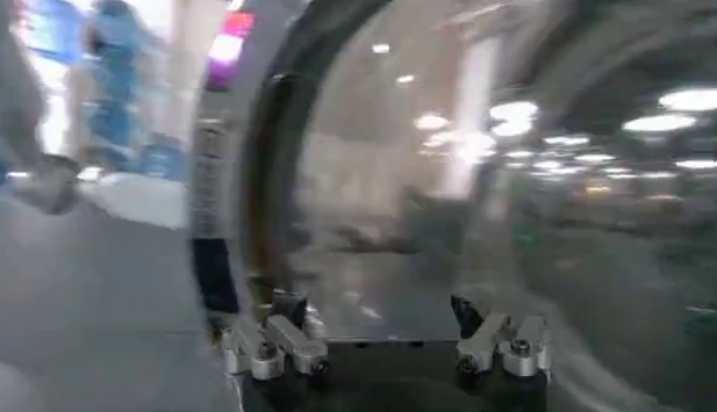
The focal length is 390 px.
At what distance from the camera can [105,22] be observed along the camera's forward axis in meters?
0.643

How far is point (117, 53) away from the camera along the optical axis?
0.646 metres

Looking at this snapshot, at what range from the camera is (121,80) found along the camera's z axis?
0.648m

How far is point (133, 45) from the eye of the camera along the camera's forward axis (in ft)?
2.107
